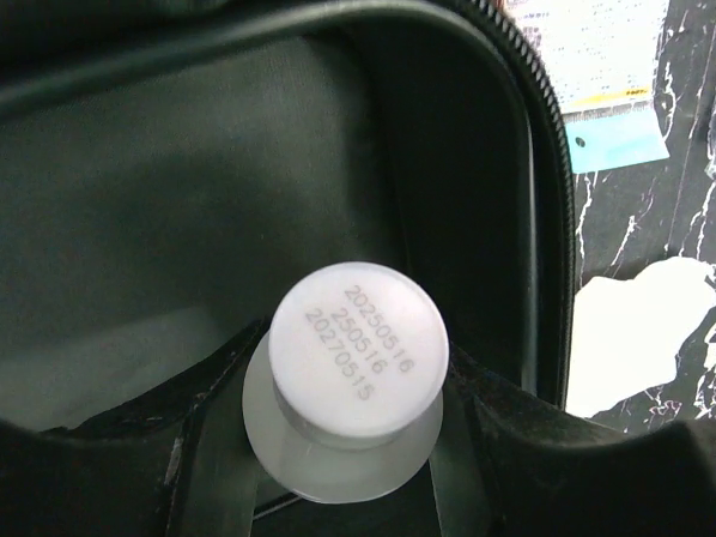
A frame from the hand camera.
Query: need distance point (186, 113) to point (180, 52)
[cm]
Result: Close to 8.6 cm.
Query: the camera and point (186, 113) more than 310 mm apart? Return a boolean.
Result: false
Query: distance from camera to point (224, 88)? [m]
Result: Its depth is about 0.140 m.
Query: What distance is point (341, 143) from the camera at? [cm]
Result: Roughly 16.1 cm.
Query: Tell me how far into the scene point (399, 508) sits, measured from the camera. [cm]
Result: It's about 22.3 cm away.
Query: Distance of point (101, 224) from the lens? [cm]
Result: Depth: 14.7 cm.
